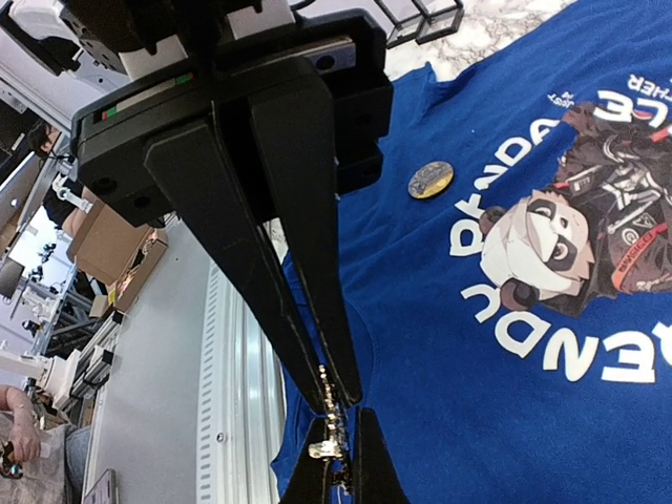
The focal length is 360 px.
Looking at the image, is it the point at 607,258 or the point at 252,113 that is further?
the point at 607,258

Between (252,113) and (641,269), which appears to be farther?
(641,269)

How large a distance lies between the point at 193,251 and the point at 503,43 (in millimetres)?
568

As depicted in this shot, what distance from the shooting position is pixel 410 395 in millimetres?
208

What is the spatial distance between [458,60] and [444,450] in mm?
407

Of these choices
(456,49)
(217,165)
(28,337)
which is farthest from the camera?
(28,337)

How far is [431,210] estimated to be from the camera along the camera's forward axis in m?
0.281

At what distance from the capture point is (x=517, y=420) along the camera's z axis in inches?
6.23

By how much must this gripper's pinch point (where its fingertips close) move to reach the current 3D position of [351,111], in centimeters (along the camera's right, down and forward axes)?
(0.6, -9.6, 1.7)

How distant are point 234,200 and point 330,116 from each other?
30 millimetres

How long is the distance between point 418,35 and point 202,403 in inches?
22.63

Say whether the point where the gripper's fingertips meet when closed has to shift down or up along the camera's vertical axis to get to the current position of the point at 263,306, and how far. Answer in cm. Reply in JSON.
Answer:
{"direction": "up", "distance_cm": 3.9}

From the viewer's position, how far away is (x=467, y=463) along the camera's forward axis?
6.35 inches

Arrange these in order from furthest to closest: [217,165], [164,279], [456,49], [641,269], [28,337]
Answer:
[28,337] > [164,279] > [456,49] > [641,269] > [217,165]

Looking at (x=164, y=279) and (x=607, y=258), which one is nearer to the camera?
(x=607, y=258)

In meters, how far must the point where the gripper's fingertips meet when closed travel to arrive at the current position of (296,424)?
0.169

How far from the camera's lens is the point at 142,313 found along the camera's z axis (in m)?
0.655

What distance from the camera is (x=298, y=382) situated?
8.2 centimetres

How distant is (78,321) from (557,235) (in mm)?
3737

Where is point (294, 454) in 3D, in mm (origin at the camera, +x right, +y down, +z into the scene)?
(-24, 146, 230)

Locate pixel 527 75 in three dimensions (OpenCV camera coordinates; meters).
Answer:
(0.190, -0.166, 0.280)

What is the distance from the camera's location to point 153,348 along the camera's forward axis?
1.741ft

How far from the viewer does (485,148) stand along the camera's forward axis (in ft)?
0.903

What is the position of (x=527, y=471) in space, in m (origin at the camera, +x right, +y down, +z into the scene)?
(0.100, 0.111, 0.138)

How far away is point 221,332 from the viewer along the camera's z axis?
0.409 m

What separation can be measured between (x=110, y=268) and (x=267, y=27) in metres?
0.903

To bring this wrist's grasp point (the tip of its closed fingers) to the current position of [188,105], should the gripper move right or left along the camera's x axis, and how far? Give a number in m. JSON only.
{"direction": "left", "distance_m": 0.036}
